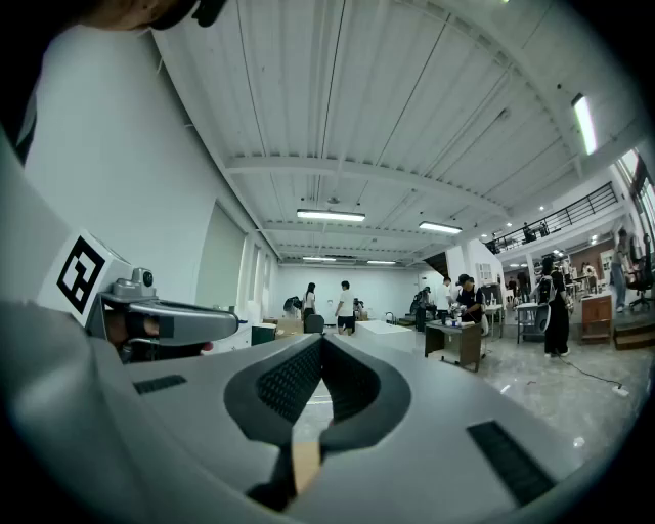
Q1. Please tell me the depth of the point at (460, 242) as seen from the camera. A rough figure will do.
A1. 3.5 m.

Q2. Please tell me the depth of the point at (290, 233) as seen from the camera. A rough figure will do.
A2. 4.1 m.

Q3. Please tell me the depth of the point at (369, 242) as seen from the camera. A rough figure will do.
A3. 4.4 m.

